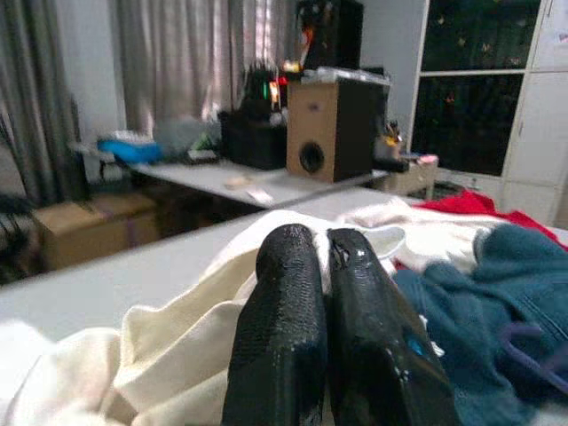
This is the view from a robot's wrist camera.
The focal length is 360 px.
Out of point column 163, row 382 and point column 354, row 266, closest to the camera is point column 354, row 266.
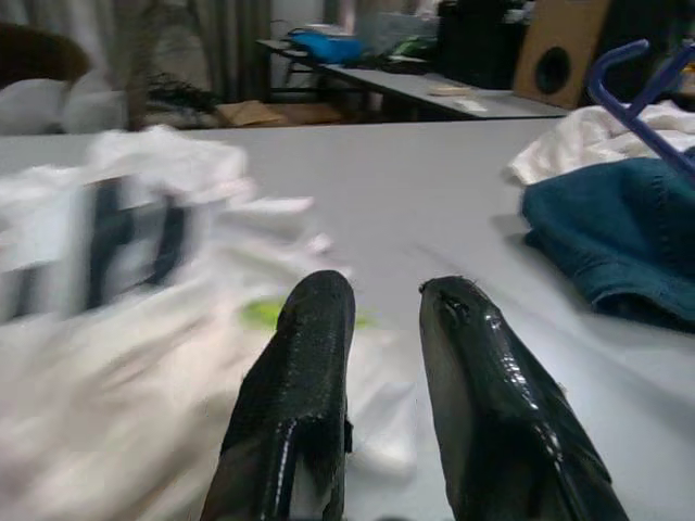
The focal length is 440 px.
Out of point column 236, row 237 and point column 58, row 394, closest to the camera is point column 58, row 394.
